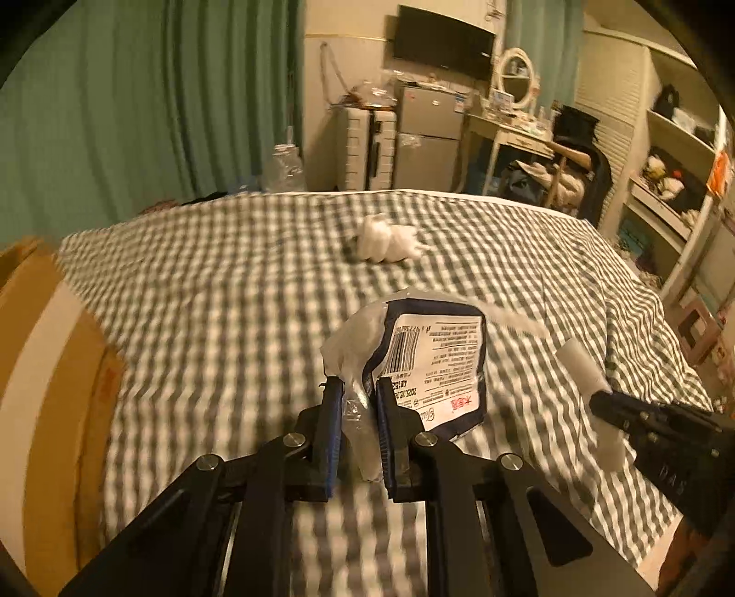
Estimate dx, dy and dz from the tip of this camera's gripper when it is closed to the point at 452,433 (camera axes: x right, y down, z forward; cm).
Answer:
(5.4, 3.3, 1.3)

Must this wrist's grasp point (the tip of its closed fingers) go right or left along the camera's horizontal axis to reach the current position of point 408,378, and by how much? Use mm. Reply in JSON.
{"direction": "right", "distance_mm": 25}

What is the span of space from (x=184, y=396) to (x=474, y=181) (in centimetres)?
204.5

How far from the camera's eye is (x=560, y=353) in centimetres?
16.0

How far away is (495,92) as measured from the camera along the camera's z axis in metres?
1.32

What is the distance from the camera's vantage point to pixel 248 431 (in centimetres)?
17.4

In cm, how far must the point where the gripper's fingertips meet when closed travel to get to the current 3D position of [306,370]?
9.0

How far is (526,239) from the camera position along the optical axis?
1.148 feet

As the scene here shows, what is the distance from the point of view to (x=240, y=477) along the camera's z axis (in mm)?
62

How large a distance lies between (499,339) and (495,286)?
73 millimetres

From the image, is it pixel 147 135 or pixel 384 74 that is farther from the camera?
pixel 384 74

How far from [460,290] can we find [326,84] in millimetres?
1780

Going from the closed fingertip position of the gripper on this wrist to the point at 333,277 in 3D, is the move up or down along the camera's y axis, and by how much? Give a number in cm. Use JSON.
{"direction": "up", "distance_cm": 7.1}

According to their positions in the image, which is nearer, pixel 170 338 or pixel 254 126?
pixel 170 338

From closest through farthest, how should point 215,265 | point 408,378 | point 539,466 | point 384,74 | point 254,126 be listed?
1. point 408,378
2. point 539,466
3. point 215,265
4. point 384,74
5. point 254,126

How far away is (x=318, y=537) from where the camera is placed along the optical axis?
131 millimetres

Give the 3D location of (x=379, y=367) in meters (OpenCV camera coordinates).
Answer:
(0.010, 0.023, 0.120)

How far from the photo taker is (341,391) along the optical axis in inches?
4.16

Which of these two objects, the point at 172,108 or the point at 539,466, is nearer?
the point at 539,466

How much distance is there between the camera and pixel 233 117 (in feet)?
4.54

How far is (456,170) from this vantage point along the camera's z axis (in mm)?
1674

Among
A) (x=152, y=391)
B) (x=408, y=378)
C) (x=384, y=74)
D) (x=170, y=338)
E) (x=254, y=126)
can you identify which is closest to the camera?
(x=408, y=378)

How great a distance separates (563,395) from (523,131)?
5.981 ft

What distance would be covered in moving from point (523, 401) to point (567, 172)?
1.56m

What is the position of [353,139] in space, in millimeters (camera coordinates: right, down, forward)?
(-20, -923, 1289)

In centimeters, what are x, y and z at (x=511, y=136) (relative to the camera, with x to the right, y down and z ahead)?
(95.3, -109.4, 129.2)

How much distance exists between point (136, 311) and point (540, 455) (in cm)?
40.1
